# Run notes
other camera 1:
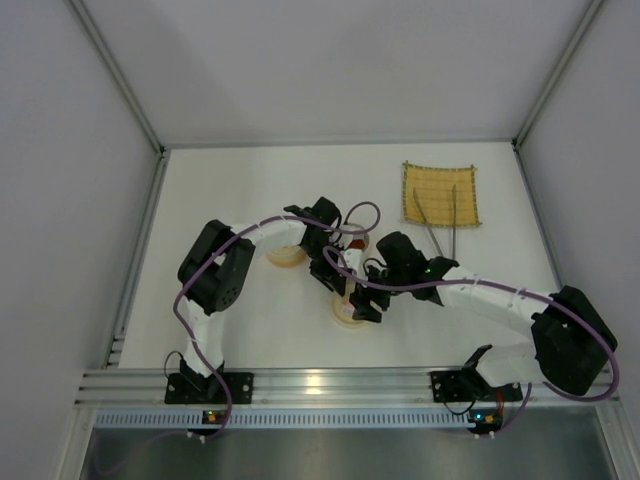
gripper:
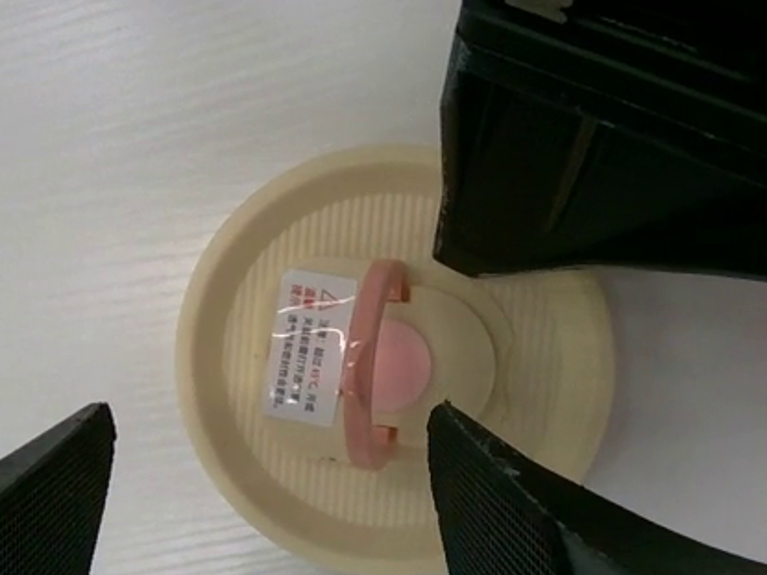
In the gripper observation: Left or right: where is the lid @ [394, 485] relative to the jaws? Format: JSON {"value": "right"}
